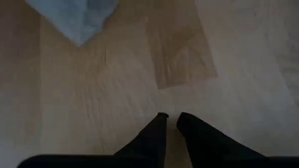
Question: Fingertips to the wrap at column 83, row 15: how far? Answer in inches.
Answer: That's about 4.2in.

